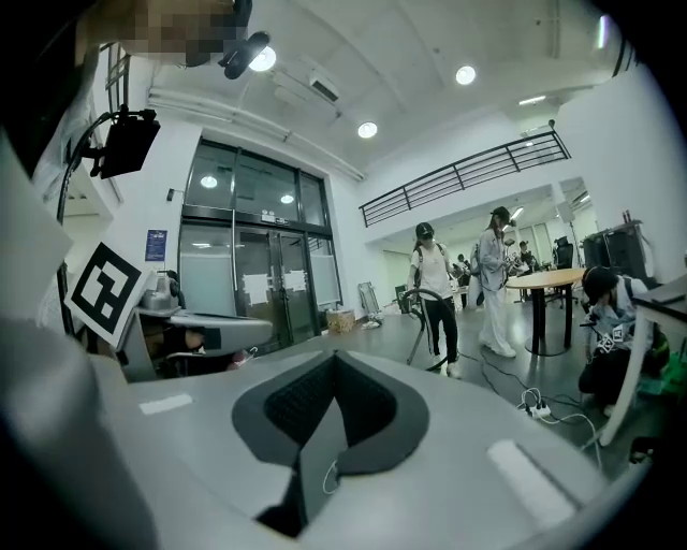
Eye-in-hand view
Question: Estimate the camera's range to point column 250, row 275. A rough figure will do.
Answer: 2.8 m

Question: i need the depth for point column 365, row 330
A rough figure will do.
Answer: 3.6 m

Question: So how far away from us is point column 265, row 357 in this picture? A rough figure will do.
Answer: 2.6 m

